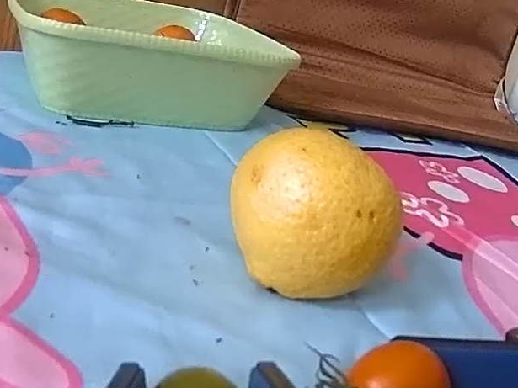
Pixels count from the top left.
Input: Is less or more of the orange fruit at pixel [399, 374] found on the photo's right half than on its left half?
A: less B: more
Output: B
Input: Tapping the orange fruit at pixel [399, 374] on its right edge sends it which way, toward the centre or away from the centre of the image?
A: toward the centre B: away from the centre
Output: A
